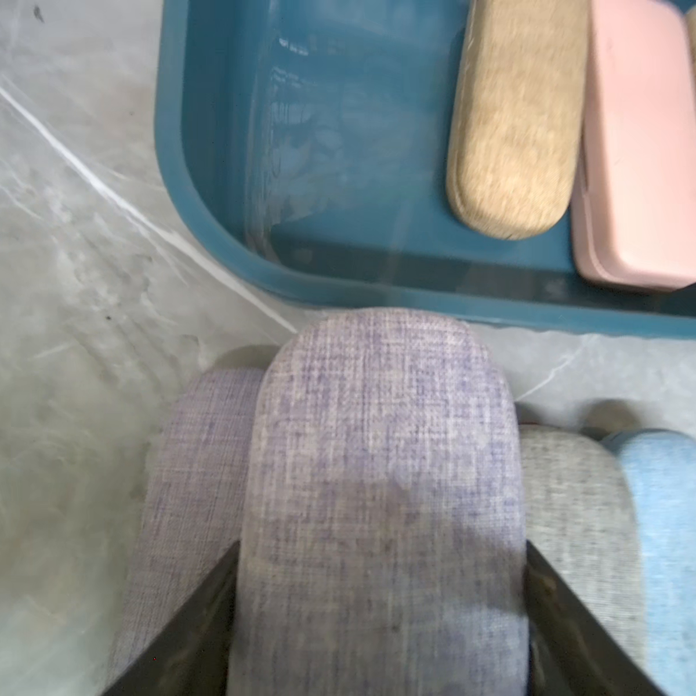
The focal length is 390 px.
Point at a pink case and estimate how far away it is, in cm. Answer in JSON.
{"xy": [643, 240], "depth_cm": 20.1}
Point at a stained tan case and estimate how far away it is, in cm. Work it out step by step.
Pixel: (523, 64)
Edges: (454, 111), (580, 122)
Span in pixels = √((580 - 454)² + (122 - 111)²) = 126 px
True span ≈ 6.3 cm
Depth = focal length × true span / span in pixels = 390 × 6.3 / 126 = 19.5 cm
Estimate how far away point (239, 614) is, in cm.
7.4
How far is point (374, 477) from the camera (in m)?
0.076
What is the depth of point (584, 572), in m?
0.128
